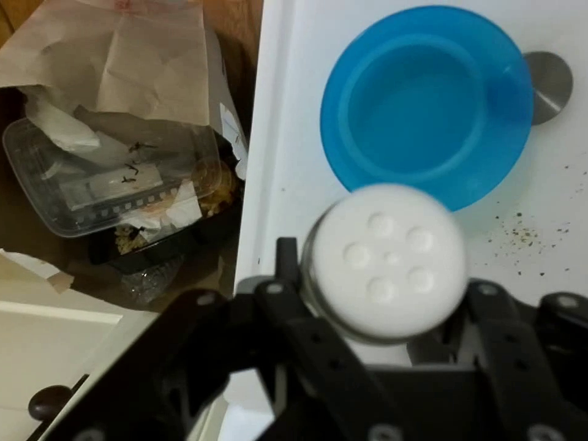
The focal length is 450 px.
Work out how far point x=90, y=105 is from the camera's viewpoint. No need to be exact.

That's 42 centimetres.

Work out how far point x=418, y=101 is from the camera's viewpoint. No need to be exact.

That's 30 centimetres.

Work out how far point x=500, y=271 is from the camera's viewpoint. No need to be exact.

That's 34 centimetres.

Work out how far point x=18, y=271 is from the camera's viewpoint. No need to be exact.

That's 107 centimetres.

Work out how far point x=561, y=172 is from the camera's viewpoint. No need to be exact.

That's 31 centimetres.

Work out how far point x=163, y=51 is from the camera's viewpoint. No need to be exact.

That's 52 centimetres.

